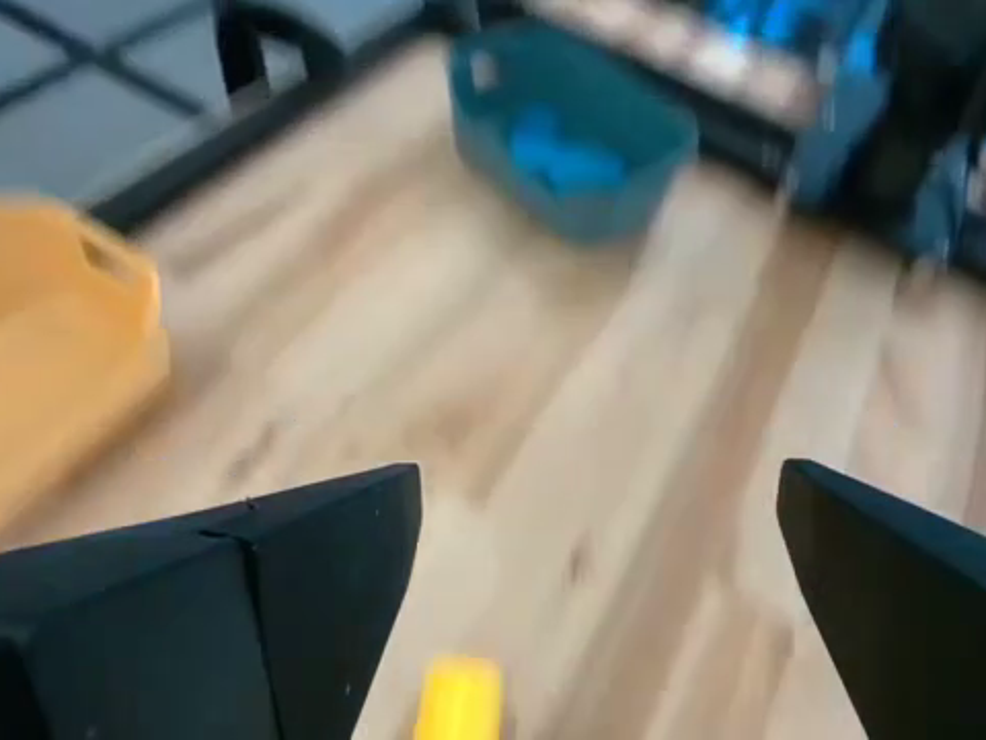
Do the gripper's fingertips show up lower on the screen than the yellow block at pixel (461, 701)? No.
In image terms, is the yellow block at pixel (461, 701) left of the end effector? yes
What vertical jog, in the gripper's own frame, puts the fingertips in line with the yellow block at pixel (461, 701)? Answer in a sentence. In the gripper's own frame, the yellow block at pixel (461, 701)'s up/down displacement from the approach line is 5.4 in down.
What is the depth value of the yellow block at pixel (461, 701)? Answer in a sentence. The camera depth at the yellow block at pixel (461, 701) is 9.4 in.
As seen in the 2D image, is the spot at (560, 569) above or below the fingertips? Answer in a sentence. The spot at (560, 569) appears below the fingertips in the 2D image.
